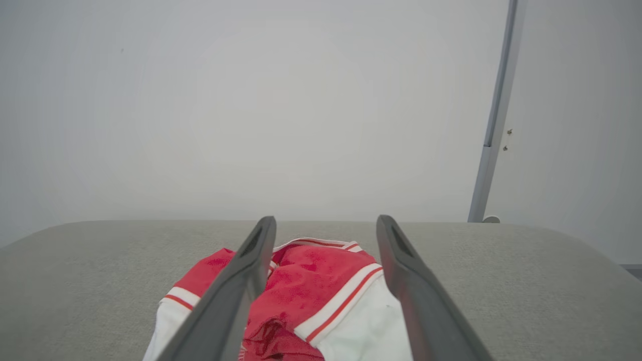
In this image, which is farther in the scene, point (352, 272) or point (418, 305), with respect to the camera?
point (352, 272)

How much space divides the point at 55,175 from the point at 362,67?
81.7cm

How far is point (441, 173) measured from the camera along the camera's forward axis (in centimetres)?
55.6

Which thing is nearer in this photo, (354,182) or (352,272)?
(352,272)

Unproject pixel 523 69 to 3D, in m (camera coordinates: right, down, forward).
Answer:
(0.437, -0.235, 0.512)

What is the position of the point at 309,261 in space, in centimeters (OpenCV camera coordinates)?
(-0.9, 8.0, 24.1)

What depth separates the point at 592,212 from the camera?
0.591m

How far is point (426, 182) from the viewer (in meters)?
0.565

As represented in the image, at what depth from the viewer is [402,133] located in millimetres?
534

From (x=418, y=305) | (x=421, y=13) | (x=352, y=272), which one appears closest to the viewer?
(x=418, y=305)

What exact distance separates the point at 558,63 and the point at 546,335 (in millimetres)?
570

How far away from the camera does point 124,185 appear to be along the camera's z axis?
0.624 m

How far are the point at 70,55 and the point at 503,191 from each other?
1.028 meters

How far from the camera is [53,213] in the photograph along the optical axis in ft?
2.189

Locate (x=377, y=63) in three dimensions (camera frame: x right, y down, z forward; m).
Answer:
(0.116, -0.230, 0.489)

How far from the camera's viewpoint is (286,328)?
17.9cm

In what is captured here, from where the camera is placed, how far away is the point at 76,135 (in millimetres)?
584

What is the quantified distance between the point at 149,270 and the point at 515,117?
0.763 m

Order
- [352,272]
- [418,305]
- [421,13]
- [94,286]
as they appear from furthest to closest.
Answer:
1. [421,13]
2. [94,286]
3. [352,272]
4. [418,305]

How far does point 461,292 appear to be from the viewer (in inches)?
10.62

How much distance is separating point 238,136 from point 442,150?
453 millimetres

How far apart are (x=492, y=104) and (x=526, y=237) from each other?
0.315m

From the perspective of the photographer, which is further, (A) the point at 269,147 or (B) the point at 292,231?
(A) the point at 269,147
